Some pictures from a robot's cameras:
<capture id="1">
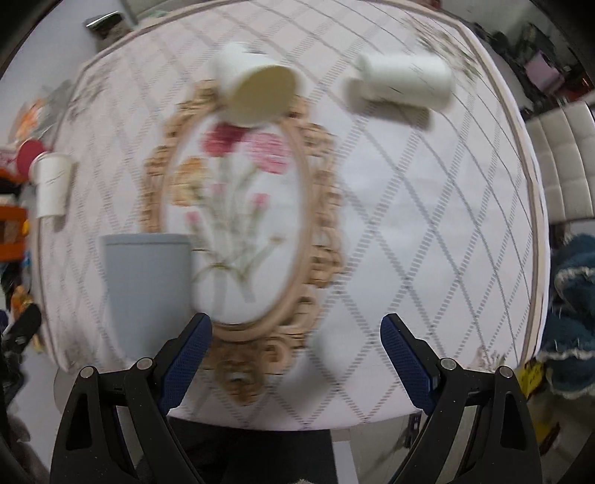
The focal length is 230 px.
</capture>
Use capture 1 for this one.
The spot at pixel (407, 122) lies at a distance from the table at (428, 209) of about 4 inches.
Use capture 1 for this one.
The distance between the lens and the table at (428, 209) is 8 inches.
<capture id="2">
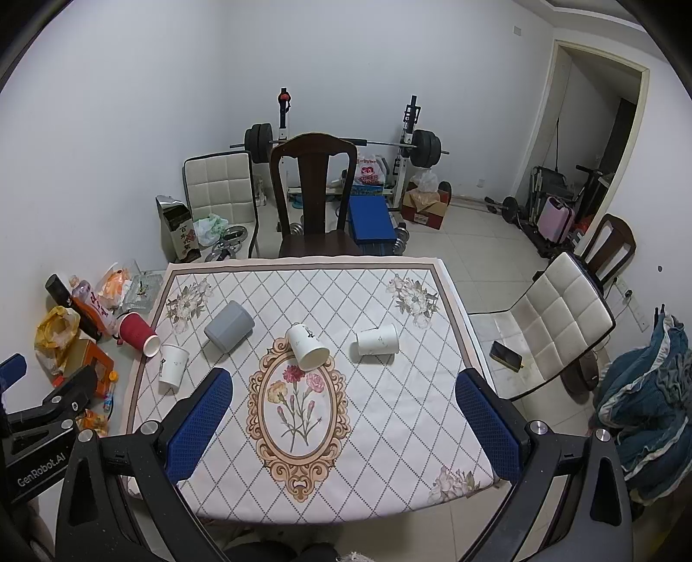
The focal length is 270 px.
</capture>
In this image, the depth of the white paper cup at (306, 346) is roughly 21 inches.
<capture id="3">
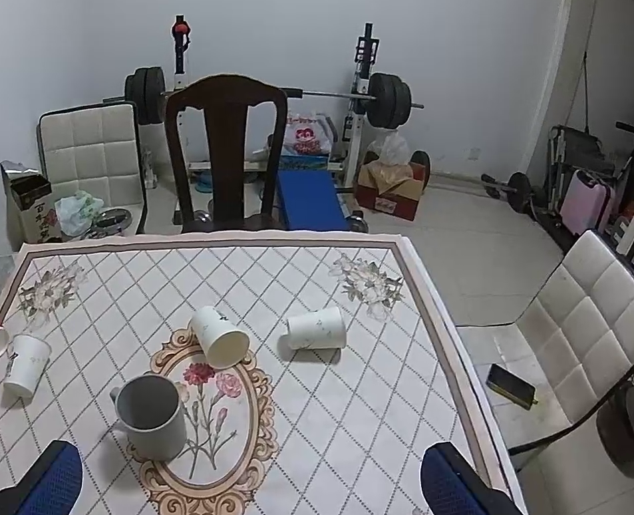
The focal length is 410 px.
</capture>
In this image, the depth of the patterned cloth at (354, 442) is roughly 22 inches.
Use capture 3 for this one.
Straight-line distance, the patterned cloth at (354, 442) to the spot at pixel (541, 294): 35 inches.
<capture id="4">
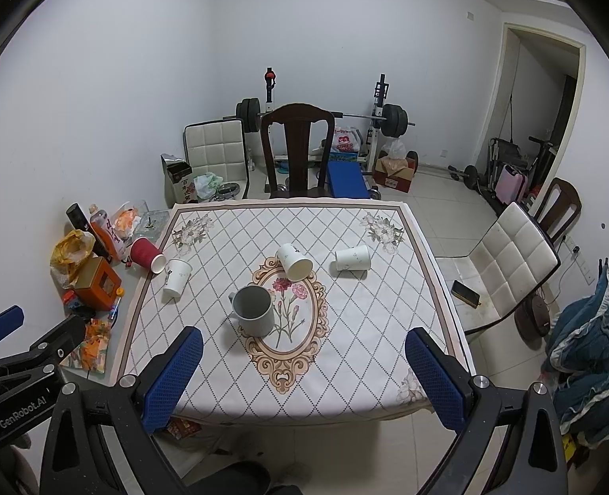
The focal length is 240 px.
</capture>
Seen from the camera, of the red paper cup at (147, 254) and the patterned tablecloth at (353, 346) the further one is the red paper cup.
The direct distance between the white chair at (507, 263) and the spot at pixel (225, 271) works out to 46 inches.
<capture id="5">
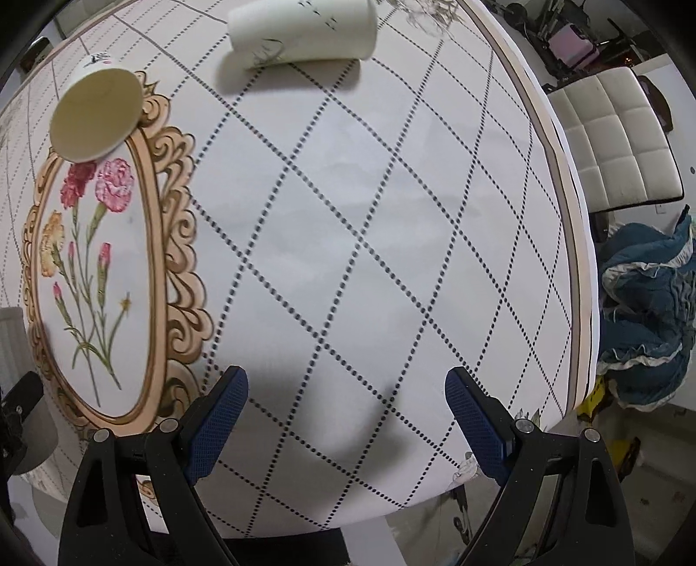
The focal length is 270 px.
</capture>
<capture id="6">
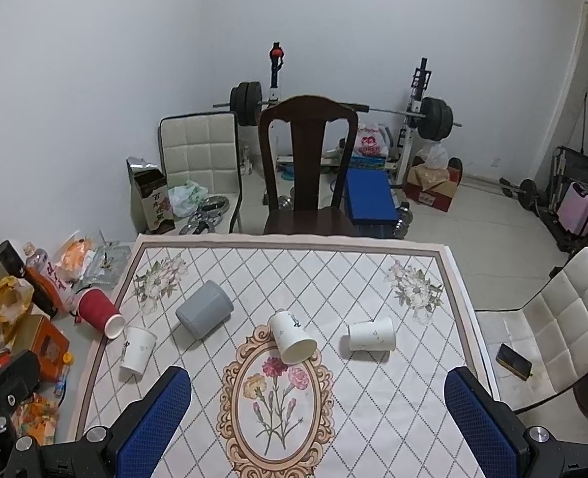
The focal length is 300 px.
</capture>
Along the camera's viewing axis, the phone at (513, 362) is 32 inches out.
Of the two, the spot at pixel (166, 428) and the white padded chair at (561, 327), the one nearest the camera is the spot at pixel (166, 428).
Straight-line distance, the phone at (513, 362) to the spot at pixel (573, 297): 13 inches.
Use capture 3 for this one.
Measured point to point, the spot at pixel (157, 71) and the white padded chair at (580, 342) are 85 inches apart.
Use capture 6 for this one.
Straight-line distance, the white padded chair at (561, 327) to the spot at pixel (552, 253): 67 inches.
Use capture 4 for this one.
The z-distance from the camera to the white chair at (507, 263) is 33 inches.
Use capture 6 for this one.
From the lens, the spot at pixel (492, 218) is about 86 inches away.
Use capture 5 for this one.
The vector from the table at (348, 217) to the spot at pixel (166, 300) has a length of 5 inches.
